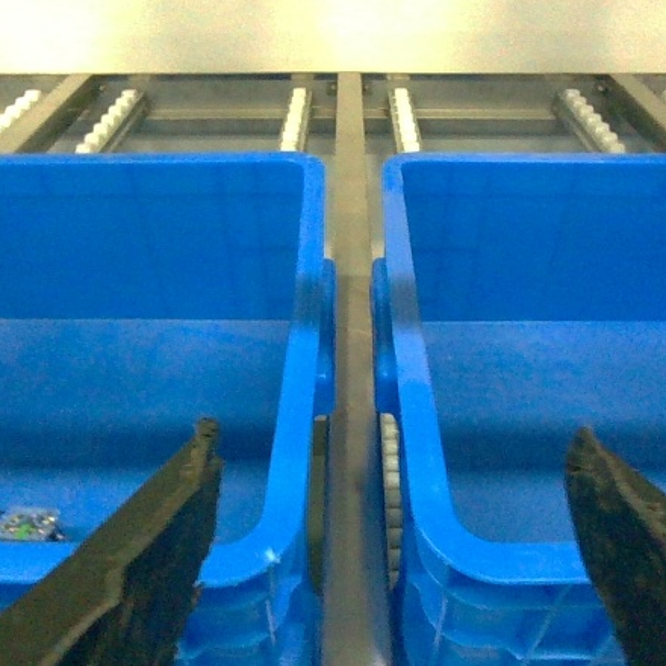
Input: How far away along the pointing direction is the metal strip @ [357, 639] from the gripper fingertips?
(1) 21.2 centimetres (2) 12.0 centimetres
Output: 2
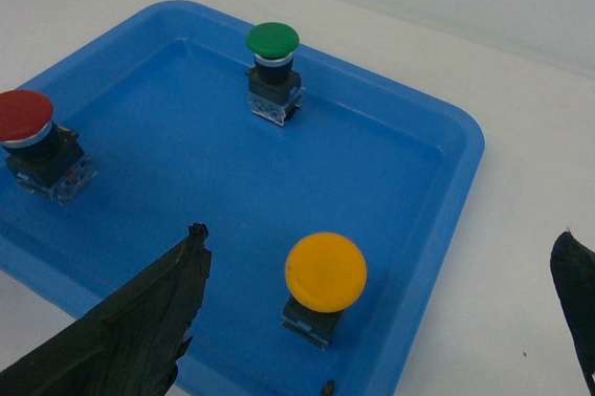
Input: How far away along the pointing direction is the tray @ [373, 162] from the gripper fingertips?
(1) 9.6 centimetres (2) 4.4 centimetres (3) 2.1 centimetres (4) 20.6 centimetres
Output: 4
